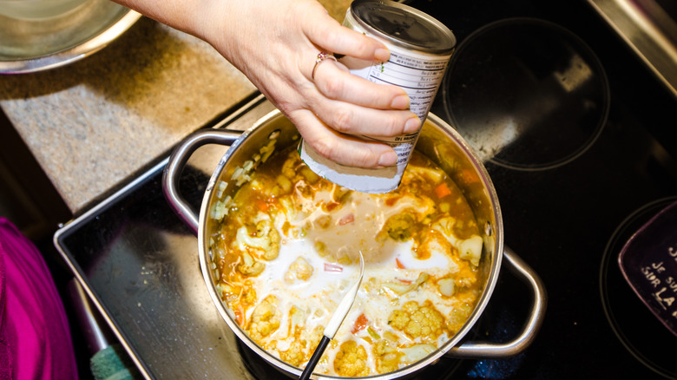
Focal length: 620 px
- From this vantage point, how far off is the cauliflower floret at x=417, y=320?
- 0.547 metres or so.
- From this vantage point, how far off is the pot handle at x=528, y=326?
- 0.482 metres or so.
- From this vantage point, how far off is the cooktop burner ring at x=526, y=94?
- 0.621 metres or so.
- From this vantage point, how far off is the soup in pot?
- 0.577 metres or so.
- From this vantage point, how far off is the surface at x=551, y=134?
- 0.612 metres or so.
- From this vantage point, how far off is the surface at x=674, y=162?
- 0.602 metres or so.
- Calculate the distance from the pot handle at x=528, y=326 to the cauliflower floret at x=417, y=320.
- My estimate is 0.101 metres.
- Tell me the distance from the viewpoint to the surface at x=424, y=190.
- The camera is 0.604 metres from the surface at x=424, y=190.
